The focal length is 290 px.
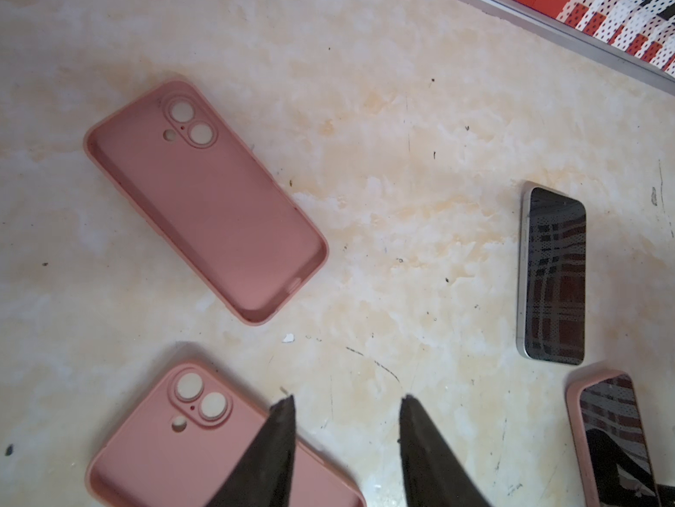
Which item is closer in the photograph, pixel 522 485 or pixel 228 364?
pixel 228 364

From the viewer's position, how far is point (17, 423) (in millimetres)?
156

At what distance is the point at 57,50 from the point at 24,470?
0.222m

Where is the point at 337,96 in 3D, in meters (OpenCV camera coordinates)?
(0.001, -0.118, 0.234)

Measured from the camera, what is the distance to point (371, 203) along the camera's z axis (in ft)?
0.749

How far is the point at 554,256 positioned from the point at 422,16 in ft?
0.795

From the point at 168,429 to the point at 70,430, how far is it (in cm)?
4.7

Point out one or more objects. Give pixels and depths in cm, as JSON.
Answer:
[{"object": "empty pink phone case", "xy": [205, 200], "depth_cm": 19.3}, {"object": "white-edged phone", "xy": [555, 277], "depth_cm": 25.7}]

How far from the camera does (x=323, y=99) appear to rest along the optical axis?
9.04 inches

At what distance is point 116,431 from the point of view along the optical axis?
164 mm

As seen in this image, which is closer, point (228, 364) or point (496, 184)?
point (228, 364)

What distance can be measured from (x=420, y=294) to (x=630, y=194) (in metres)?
0.294

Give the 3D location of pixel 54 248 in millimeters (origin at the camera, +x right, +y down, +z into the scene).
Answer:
(-160, -2, 171)

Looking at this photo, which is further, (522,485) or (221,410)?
(522,485)

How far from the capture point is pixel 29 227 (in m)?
0.169

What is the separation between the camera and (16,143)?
0.567 ft

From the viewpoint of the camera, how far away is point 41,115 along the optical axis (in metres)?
0.178

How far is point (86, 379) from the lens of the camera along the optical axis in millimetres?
166
